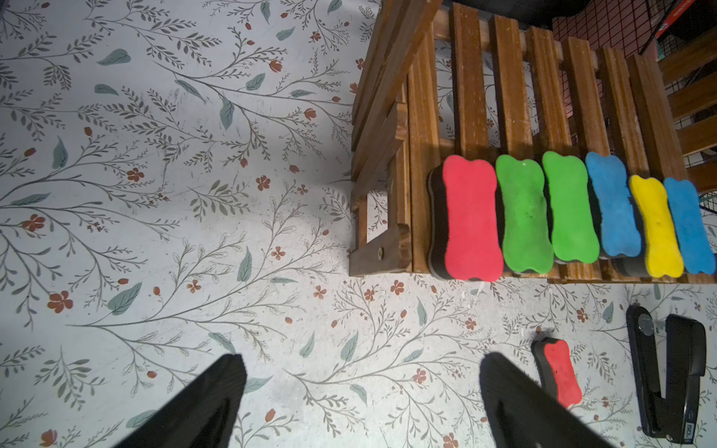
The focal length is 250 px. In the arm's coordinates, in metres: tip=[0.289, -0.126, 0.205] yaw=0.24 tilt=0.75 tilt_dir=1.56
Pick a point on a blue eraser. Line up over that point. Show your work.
Blue eraser: pixel (621, 240)
Going straight down, the gripper lands at: (320, 318)
Error right in the picture ≈ 0.187 m
Error up in the picture ≈ 0.056 m
Picture right, in the arm's axes = (cos(yaw), sin(yaw)) = (cos(0.24), sin(0.24)) = (0.971, 0.238)
Picture up, in the arm's axes = (-sin(yaw), cos(yaw)) = (-0.238, 0.971)
Move = error right · picture right + error up · picture up = 0.187 · (0.971, 0.238) + 0.056 · (-0.238, 0.971) = (0.168, 0.099) m
New position = tip + move = (0.289, -0.126) + (0.168, 0.099) = (0.457, -0.027) m
Length of the move = √(0.168² + 0.099²) = 0.195 m
Lined up to begin with (within 0.02 m)? 0.195 ≥ 0.02, so no
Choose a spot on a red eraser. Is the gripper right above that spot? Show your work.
Red eraser: pixel (551, 350)
Going straight down, the gripper lands at: (320, 318)
Error right in the picture ≈ 0.280 m
Error up in the picture ≈ -0.041 m
Picture right, in the arm's axes = (cos(yaw), sin(yaw)) = (cos(0.24), sin(0.24)) = (0.971, 0.238)
Picture up, in the arm's axes = (-sin(yaw), cos(yaw)) = (-0.238, 0.971)
Move = error right · picture right + error up · picture up = 0.280 · (0.971, 0.238) + (-0.041) · (-0.238, 0.971) = (0.282, 0.027) m
New position = tip + move = (0.289, -0.126) + (0.282, 0.027) = (0.571, -0.099) m
Length of the move = √(0.282² + 0.027²) = 0.283 m
Lined up (within 0.02 m)? 0.283 ≥ 0.02, so no
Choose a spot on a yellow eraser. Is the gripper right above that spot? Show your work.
Yellow eraser: pixel (655, 206)
Going straight down, the gripper lands at: (320, 318)
Error right in the picture ≈ 0.224 m
Error up in the picture ≈ 0.080 m
Picture right, in the arm's axes = (cos(yaw), sin(yaw)) = (cos(0.24), sin(0.24)) = (0.971, 0.238)
Picture up, in the arm's axes = (-sin(yaw), cos(yaw)) = (-0.238, 0.971)
Move = error right · picture right + error up · picture up = 0.224 · (0.971, 0.238) + 0.080 · (-0.238, 0.971) = (0.198, 0.131) m
New position = tip + move = (0.289, -0.126) + (0.198, 0.131) = (0.487, 0.005) m
Length of the move = √(0.198² + 0.131²) = 0.237 m
Lined up (within 0.02 m)? 0.237 ≥ 0.02, so no
